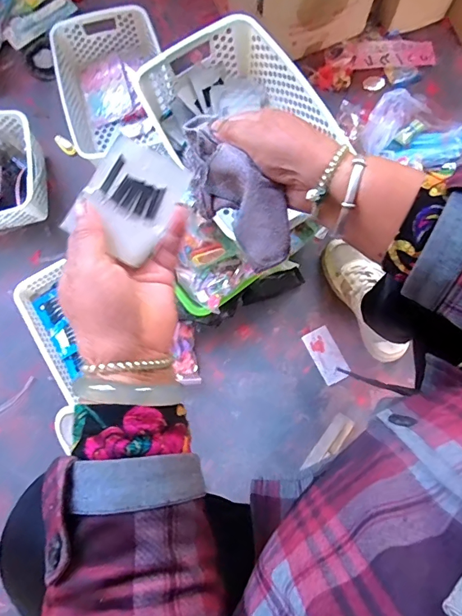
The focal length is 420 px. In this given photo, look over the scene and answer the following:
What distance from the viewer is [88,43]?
873mm

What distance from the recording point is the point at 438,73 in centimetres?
91.5

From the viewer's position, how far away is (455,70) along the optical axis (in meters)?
0.912

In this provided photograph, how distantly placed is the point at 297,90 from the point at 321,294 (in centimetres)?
36.9

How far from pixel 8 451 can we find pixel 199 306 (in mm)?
416

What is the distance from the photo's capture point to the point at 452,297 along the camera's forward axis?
310 mm

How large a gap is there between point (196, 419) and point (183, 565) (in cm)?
50.0

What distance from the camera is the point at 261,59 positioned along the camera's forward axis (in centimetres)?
61.1

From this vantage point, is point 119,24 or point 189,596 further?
point 119,24

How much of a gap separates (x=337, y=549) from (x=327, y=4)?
2.940 feet

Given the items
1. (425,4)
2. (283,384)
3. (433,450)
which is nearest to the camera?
(433,450)

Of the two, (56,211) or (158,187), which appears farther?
(56,211)

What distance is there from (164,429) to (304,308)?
57.9 cm

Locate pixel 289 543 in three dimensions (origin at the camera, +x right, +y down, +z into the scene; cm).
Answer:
(3.4, 13.9, 25.1)

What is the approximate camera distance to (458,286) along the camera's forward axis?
0.301 m

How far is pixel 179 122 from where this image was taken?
624mm

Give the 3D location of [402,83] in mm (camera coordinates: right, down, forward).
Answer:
(371, -487, 920)

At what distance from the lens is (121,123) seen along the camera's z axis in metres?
0.881

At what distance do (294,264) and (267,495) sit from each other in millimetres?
473

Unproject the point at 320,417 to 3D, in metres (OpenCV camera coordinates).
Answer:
(0.166, 0.202, 0.781)

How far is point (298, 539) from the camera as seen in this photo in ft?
0.808

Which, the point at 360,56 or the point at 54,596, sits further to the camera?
the point at 360,56

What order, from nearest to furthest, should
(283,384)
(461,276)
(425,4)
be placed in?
(461,276) → (283,384) → (425,4)
